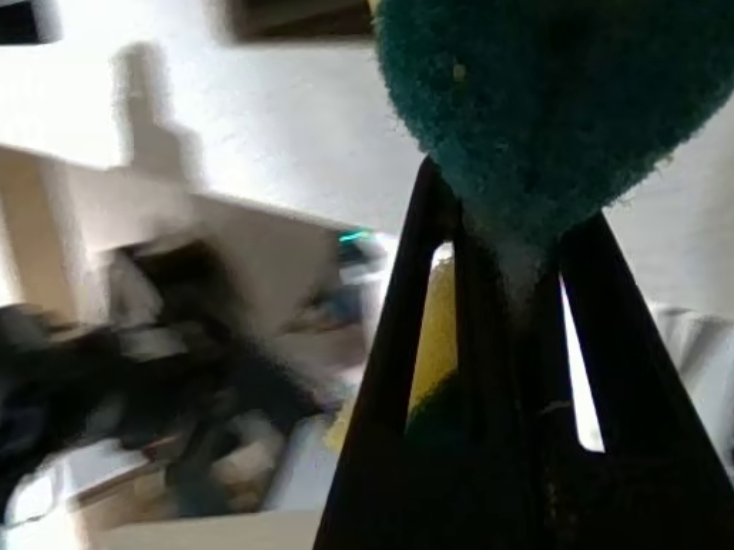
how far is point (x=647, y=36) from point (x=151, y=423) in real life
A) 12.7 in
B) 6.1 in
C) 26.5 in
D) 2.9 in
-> C) 26.5 in
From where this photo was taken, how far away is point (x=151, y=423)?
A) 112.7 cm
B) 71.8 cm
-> B) 71.8 cm
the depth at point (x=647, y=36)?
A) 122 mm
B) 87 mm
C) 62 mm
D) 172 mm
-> B) 87 mm
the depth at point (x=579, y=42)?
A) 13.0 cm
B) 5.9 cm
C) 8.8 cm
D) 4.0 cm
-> C) 8.8 cm
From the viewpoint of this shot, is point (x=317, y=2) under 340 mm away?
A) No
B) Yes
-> A) No
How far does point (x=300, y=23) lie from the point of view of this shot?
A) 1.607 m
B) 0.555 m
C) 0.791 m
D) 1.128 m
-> B) 0.555 m
